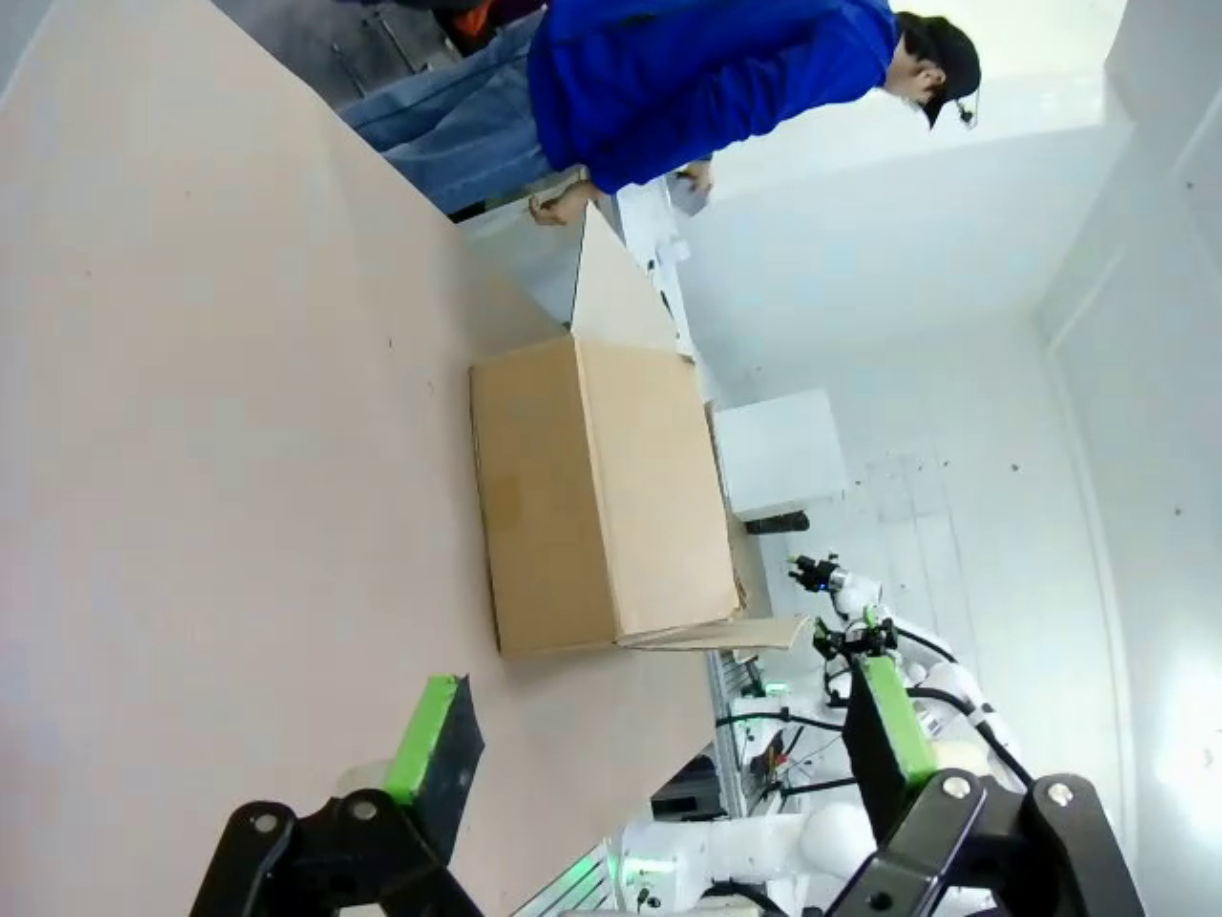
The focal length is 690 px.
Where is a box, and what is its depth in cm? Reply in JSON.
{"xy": [600, 495], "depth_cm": 51.9}
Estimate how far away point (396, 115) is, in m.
1.207
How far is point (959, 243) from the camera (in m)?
2.408
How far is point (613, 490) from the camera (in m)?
0.526
